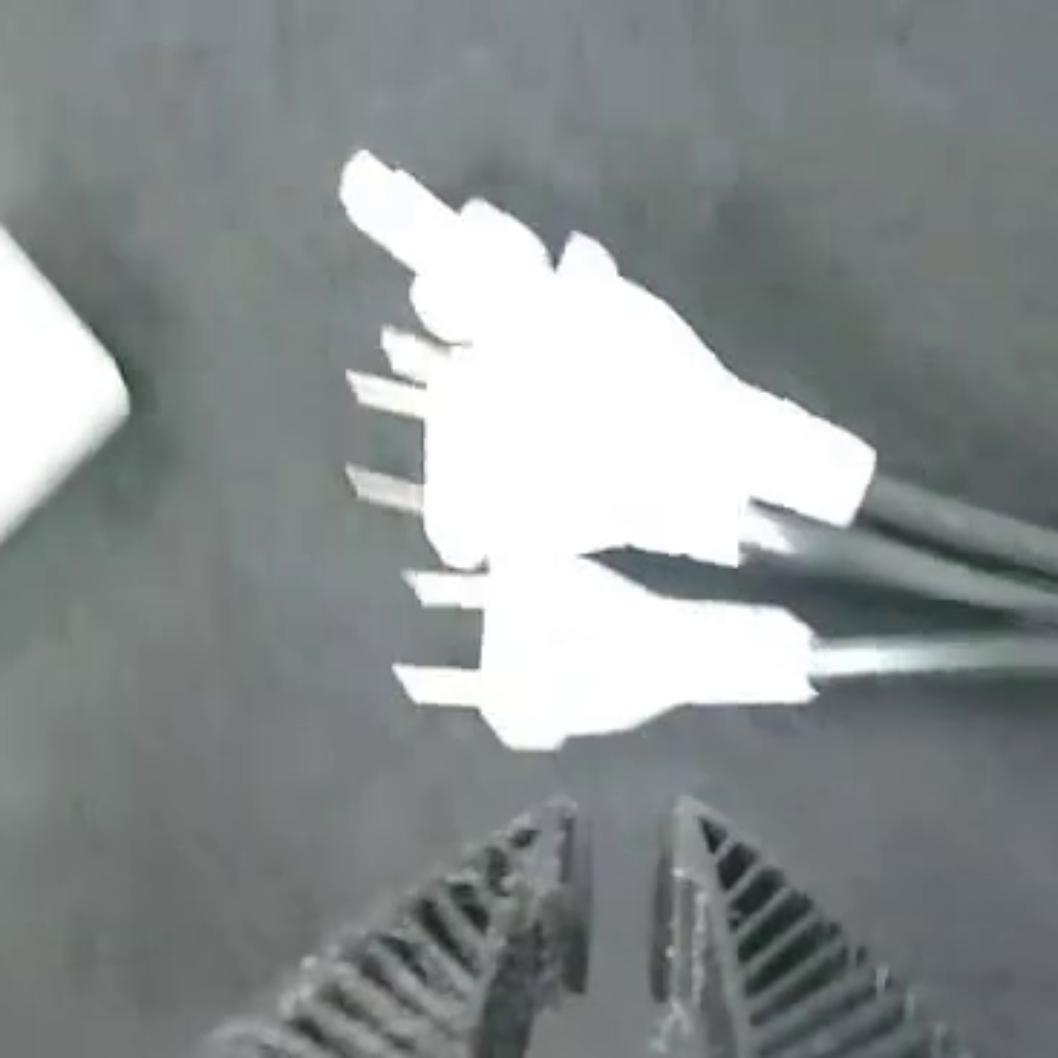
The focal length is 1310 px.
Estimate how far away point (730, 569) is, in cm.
17.4
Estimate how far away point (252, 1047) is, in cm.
10.1
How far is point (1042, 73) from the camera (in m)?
0.16
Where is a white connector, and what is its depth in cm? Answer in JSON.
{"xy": [586, 655], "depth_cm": 16.3}
